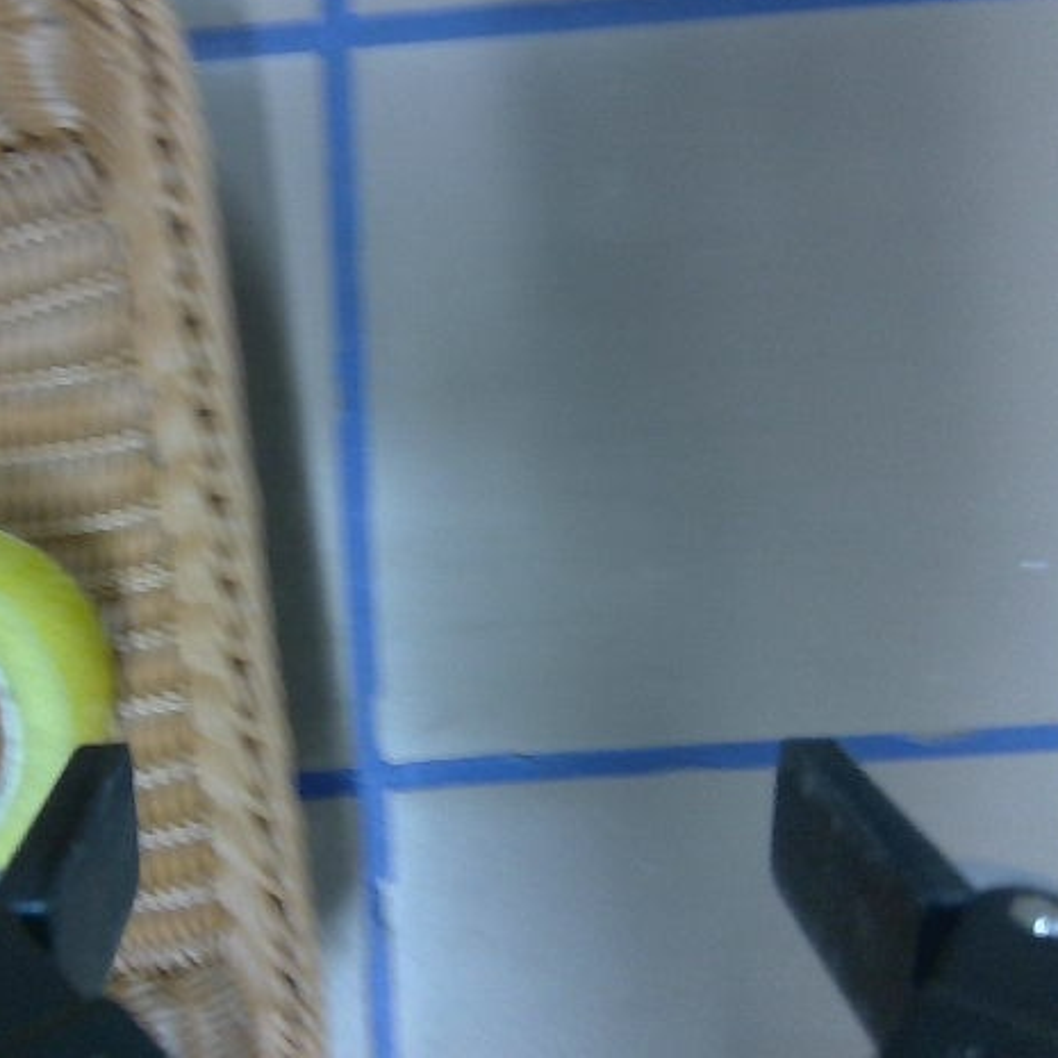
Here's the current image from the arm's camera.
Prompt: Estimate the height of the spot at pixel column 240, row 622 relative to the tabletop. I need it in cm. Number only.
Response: 6.7

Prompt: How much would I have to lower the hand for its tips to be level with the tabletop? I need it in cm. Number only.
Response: 18.8

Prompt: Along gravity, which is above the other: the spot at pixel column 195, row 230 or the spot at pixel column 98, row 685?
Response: spot at pixel column 195, row 230

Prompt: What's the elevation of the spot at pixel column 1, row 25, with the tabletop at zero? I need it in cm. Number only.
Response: 6.0

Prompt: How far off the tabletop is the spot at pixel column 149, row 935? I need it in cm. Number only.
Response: 2.0

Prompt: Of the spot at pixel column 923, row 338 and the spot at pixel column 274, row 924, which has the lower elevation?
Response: spot at pixel column 923, row 338

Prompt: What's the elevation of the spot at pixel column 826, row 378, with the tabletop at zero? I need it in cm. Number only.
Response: 0.0

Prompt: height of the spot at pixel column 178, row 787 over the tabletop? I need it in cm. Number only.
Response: 1.7

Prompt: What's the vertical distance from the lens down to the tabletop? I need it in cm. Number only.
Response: 34.0

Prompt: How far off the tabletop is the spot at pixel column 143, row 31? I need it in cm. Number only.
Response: 6.9

